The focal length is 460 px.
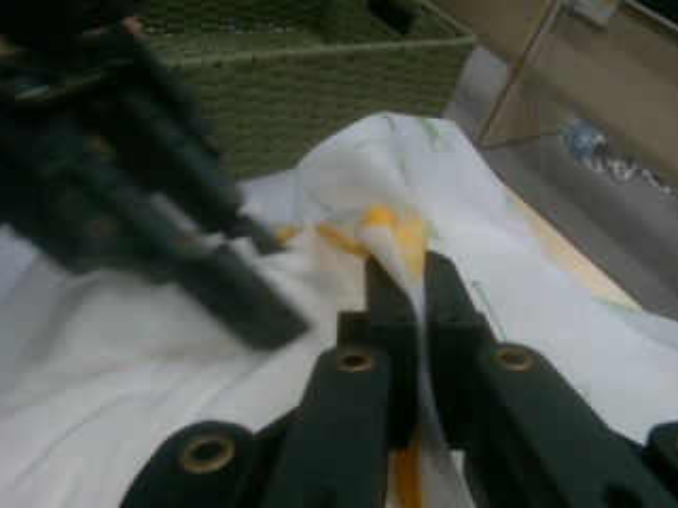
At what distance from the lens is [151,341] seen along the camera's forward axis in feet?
0.721

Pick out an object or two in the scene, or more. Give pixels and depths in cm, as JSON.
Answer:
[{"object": "orange-edged hem", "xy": [390, 240], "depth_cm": 10.3}]

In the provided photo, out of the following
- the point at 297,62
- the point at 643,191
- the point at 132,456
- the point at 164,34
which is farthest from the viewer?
the point at 643,191

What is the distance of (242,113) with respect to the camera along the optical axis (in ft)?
1.190

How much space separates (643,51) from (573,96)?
251 mm

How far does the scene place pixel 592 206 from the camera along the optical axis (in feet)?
6.005

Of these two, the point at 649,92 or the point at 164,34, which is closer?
the point at 164,34

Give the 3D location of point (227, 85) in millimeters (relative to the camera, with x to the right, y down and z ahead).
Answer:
(-80, -122, 336)

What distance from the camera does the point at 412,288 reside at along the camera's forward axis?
9.0 cm

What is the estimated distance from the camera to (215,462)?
55mm

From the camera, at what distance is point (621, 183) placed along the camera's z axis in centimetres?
201.8

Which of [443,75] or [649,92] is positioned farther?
[649,92]

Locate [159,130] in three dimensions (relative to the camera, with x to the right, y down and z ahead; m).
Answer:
(-0.059, -0.041, 0.155)

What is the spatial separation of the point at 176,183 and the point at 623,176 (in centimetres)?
236.3

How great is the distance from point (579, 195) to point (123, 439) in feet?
6.603

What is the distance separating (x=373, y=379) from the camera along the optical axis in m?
0.066

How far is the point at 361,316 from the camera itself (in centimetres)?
8.9

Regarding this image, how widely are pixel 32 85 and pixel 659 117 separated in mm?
1627
